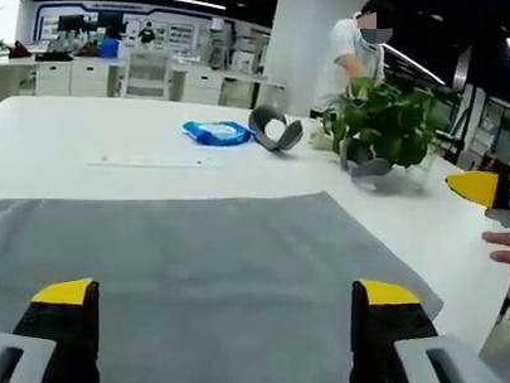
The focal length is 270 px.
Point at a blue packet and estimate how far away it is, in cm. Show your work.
Position in the image: (218, 132)
Edges: (188, 133), (251, 133)
Span in the image = 251 - 188 = 63 px
Physical span ≈ 17.6 cm
Distance = focal length · physical span / span in the image = 270 · 17.6 / 63 = 75.4 cm
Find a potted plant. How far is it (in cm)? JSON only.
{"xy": [384, 120], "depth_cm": 64.2}
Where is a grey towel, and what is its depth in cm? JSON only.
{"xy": [227, 291], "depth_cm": 26.1}
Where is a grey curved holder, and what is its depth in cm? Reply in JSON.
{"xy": [263, 114], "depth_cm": 79.2}
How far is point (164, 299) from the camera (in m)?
0.23
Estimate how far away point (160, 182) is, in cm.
45.5
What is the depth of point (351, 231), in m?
0.42
